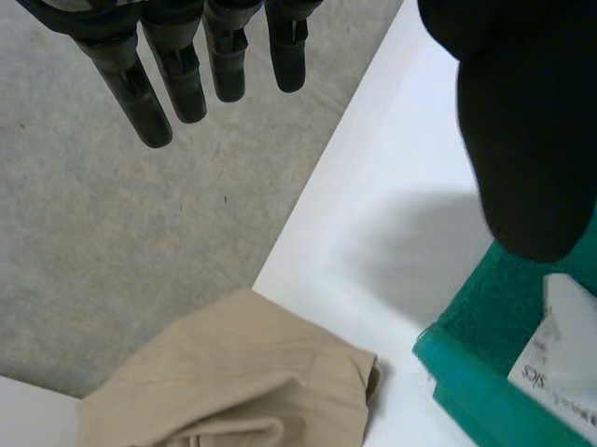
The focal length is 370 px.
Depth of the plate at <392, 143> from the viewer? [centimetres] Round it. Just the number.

Not in frame

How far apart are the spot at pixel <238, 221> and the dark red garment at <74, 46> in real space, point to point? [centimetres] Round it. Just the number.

Can't see any dark red garment

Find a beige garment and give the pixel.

<233, 382>

